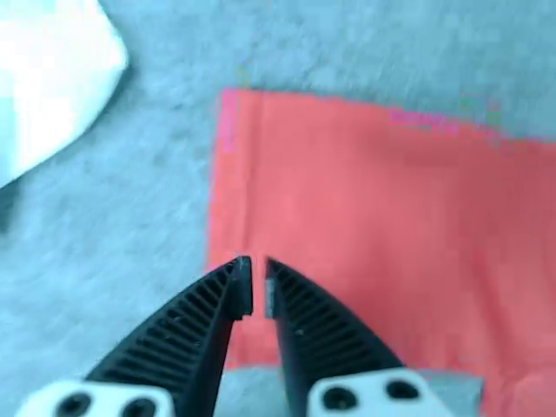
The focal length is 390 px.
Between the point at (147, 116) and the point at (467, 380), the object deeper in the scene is the point at (467, 380).
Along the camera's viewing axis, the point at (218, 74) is 197 millimetres out.
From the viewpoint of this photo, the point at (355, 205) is 218 millimetres away.
